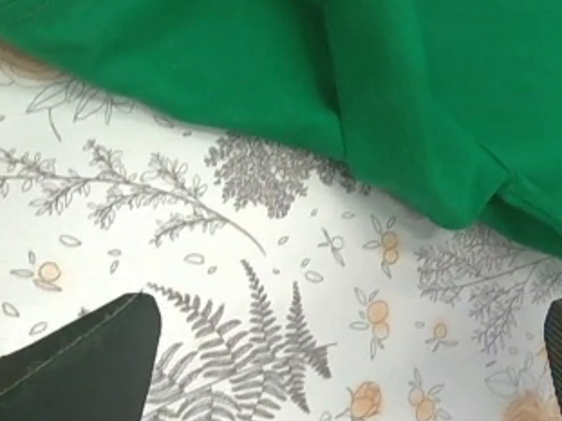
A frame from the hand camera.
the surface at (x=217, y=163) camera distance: 12 in.
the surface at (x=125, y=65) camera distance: 11 in.
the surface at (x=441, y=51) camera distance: 15 in.
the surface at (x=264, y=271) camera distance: 13 in.
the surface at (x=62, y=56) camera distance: 10 in.
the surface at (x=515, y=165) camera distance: 16 in.
